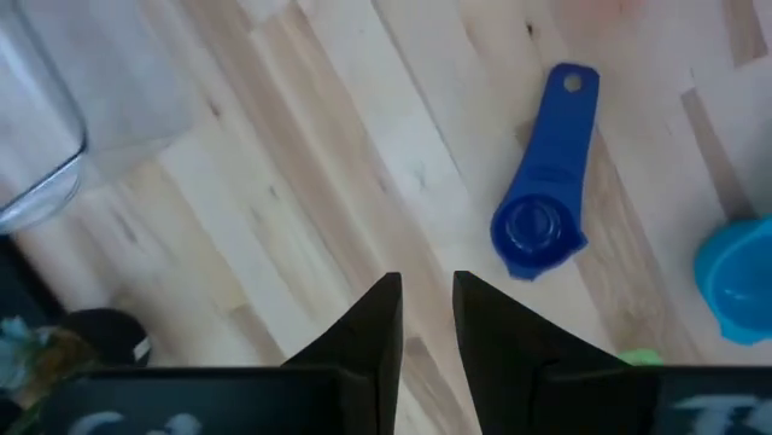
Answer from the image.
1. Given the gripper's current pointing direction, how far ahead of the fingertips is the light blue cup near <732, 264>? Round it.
Roughly 0.10 m ahead of the tips.
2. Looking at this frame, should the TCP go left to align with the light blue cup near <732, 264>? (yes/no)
No.
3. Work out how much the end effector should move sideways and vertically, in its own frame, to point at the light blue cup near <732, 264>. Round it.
Go 0.19 m right and 0.04 m down.
